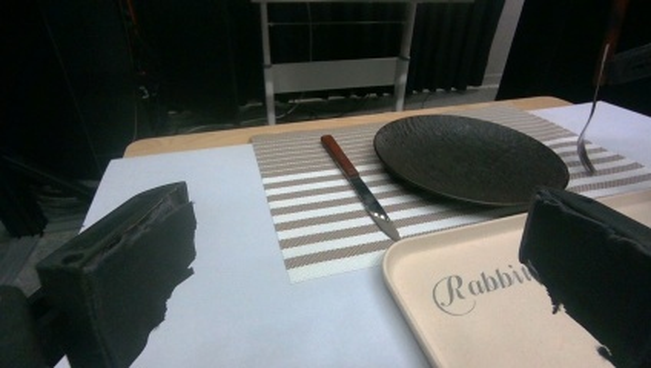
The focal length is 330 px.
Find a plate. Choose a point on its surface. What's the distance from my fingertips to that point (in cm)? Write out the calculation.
Where the fingertips would meet: at (353, 206), depth ≈ 11.4 cm
Plate: at (459, 157), depth ≈ 39.8 cm
Ahead = object depth - fingertip depth = 39.8 - 11.4 = 28.4 cm
Right of the fingertips ≈ 15.1 cm
Down from the fingertips ≈ -4.0 cm
Total distance = sqrt(ahead^2 + right^2 + down^2) = sqrt(28.4^2 + 15.1^2 + (-4.0)^2) = 32.4 cm
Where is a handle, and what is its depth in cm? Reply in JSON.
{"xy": [330, 146], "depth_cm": 41.4}
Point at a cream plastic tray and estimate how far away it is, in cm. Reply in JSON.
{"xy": [470, 298], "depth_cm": 23.6}
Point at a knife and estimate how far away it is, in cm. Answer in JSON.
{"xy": [373, 209], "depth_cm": 31.8}
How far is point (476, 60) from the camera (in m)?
2.54
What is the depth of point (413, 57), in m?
2.35
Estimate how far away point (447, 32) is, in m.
2.32
